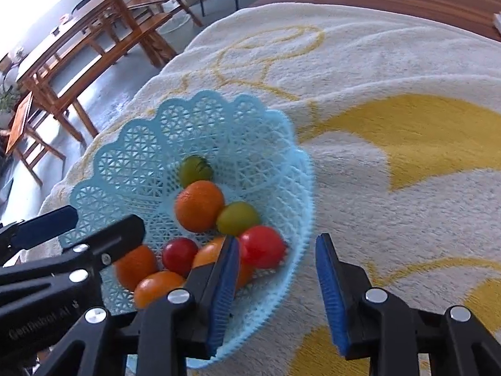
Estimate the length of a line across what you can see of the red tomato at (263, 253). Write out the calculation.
True span ~ 2.5 cm
Edge pixels: (260, 225), (266, 269)
Span in pixels = sqrt((266 - 260)**2 + (269 - 225)**2) = 44 px
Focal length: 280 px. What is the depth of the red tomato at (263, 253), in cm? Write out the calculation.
Depth = focal length * true span / span in pixels = 280 * 2.5 / 44 = 15.9 cm
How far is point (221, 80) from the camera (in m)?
0.326
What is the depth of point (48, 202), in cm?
29.8
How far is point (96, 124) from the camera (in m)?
1.908
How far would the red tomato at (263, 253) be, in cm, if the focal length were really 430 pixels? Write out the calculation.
Depth = focal length * true span / span in pixels = 430 * 2.5 / 44 = 24.4 cm
